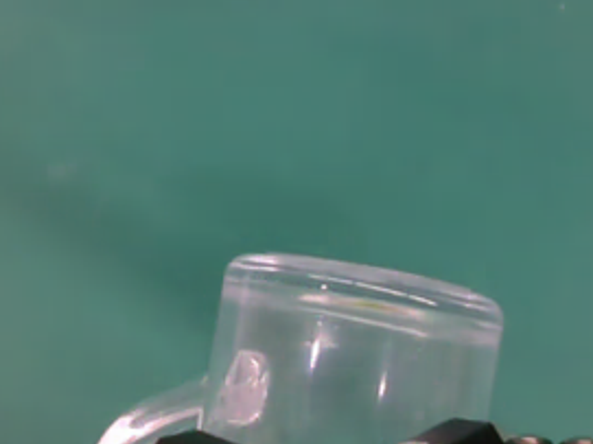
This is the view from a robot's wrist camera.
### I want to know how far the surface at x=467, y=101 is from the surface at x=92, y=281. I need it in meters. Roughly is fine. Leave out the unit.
0.15

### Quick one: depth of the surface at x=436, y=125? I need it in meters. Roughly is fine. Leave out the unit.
0.36

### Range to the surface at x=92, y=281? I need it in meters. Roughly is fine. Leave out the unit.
0.36

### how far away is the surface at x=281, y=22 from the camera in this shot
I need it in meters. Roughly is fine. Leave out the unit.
0.36

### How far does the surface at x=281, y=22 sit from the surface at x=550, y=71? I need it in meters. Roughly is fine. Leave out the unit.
0.10

